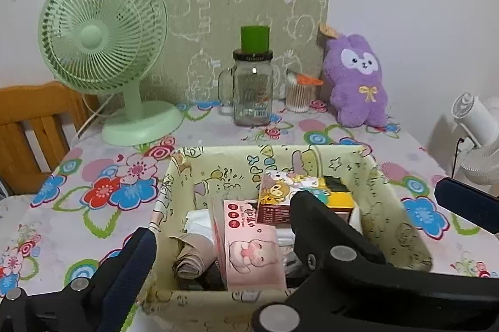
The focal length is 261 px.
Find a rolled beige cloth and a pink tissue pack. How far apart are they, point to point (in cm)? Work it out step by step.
Rolled beige cloth: at (193, 255), depth ≈ 17.2 cm
Pink tissue pack: at (251, 246), depth ≈ 17.7 cm
Difference across the image ≈ 4.0 cm
Depth difference = 17.7 - 17.2 = 0.5 cm
Straight-line distance = √(difference across the image² + depth difference²) = √(4.0² + 0.5²) = 4.0 cm
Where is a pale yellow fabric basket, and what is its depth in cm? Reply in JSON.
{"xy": [383, 196], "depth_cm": 20.0}
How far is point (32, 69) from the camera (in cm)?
46.9
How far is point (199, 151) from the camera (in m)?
0.240
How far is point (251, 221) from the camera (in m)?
0.198
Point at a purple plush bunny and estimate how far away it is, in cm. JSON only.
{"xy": [358, 80], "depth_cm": 46.7}
